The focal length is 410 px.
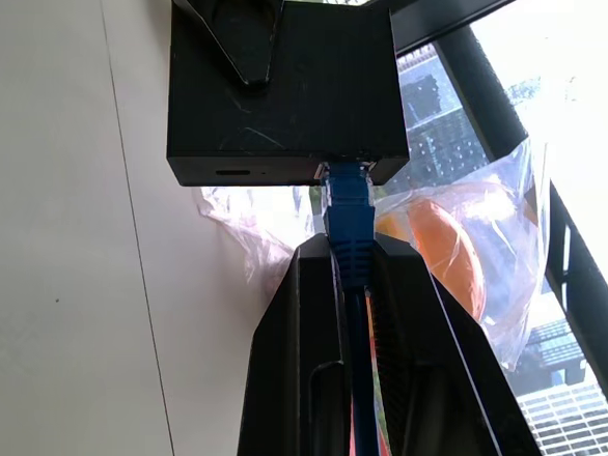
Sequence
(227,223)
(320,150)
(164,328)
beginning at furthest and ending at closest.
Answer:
(227,223), (164,328), (320,150)

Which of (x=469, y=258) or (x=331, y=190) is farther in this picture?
(x=469, y=258)

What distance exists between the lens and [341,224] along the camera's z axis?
9.0 centimetres

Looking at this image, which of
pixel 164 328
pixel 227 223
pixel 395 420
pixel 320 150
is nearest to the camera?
pixel 395 420

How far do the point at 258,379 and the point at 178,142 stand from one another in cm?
5.7

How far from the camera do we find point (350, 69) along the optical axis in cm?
10.4

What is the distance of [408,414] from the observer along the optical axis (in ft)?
0.209

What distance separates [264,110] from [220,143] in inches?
0.52

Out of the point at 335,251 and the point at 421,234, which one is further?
the point at 421,234

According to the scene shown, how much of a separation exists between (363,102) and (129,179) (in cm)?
23.1

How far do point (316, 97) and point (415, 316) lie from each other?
0.194 ft

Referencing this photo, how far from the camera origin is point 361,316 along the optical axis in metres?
0.084

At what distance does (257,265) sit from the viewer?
1.324 ft

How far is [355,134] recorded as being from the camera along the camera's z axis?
0.099m

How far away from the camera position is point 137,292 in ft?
0.821

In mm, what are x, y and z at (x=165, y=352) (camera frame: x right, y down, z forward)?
(-88, 79, 258)

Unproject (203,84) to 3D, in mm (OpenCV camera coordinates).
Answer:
(-24, -34, 97)

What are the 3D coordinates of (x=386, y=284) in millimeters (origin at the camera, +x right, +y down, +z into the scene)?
(15, 10, 74)

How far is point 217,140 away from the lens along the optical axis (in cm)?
9.3

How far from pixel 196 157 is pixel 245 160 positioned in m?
0.011

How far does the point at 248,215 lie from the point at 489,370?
1.159 ft

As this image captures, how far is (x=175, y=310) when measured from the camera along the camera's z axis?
0.282m

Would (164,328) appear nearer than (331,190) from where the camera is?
No
